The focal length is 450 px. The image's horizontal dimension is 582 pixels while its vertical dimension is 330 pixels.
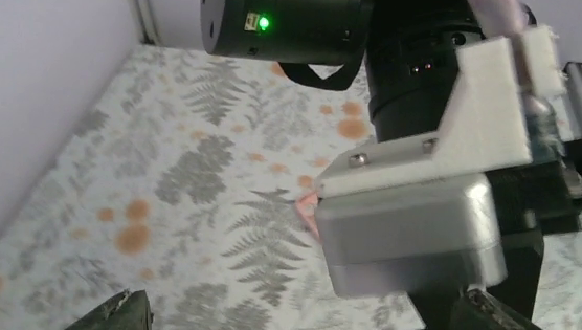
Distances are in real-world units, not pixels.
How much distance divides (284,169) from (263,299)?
0.180 metres

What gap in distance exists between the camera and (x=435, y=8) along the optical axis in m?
0.183

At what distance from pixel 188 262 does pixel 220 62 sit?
14.57 inches

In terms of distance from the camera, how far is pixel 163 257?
51.6 cm

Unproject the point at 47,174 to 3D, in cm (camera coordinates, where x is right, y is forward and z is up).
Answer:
(-32.4, 60.0, -1.2)

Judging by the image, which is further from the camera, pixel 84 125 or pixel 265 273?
pixel 84 125

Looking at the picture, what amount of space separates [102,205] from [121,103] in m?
0.193

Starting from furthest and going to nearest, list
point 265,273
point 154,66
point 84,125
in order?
point 154,66 → point 84,125 → point 265,273

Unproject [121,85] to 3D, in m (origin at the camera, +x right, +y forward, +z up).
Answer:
(-0.270, 0.719, 0.127)

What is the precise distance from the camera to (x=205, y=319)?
46.9 cm

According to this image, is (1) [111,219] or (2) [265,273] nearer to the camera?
(2) [265,273]

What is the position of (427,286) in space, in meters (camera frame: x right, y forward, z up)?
(0.032, 0.105, -0.028)

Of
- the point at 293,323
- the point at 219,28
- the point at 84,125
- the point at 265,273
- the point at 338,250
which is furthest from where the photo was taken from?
the point at 84,125

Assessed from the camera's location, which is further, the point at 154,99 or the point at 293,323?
the point at 154,99

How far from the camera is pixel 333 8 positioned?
0.167 metres

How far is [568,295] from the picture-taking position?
47.7 centimetres

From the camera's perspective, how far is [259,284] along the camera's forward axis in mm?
493

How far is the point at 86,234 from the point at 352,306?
0.320 meters

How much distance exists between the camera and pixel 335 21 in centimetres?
16.9

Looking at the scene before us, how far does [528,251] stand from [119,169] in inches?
21.58

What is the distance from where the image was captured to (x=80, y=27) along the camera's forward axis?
642mm

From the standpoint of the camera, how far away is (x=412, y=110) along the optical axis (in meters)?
0.178

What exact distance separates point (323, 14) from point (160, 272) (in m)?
0.411
